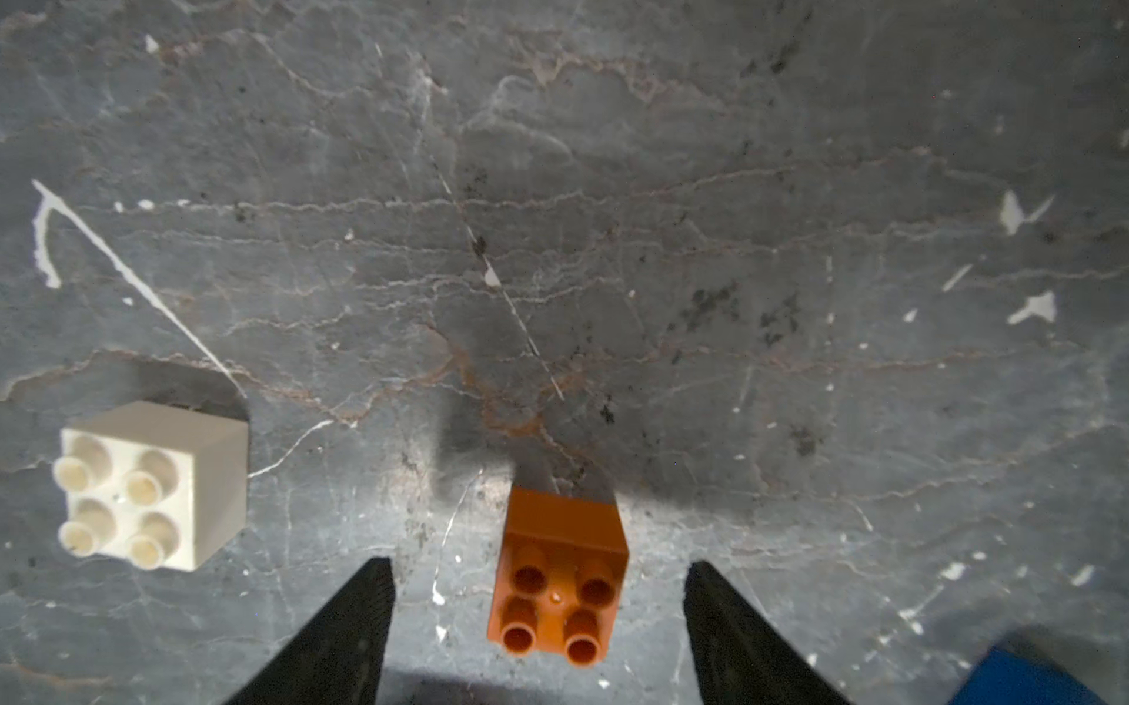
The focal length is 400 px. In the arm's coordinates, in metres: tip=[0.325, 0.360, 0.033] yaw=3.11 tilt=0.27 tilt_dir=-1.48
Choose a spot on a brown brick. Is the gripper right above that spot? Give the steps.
Brown brick: pixel (558, 585)
Going straight down, the gripper lands at: (546, 577)
Error right in the picture: about 0.003 m
Error up in the picture: about -0.004 m
Picture right, in the arm's axes = (cos(yaw), sin(yaw)) = (cos(3.11), sin(3.11)) = (-1.000, 0.032)
Picture up, in the arm's axes = (-sin(yaw), cos(yaw)) = (-0.032, -1.000)
Move = error right * picture right + error up * picture up = 0.003 * (-1.000, 0.032) + (-0.004) * (-0.032, -1.000) = (-0.003, 0.004) m
Target = tip + move = (0.325, 0.360) + (-0.003, 0.004) = (0.322, 0.364) m
Distance to move = sqrt((-0.003)^2 + 0.004^2) = 0.005 m
Lined up (within 0.02 m)? 0.005 < 0.02, so yes
